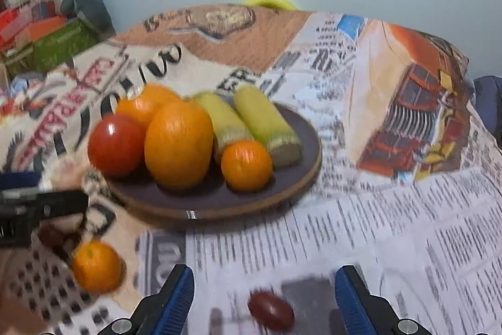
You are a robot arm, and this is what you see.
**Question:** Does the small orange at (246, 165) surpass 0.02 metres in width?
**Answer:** Yes

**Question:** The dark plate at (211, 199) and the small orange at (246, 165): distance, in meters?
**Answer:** 0.035

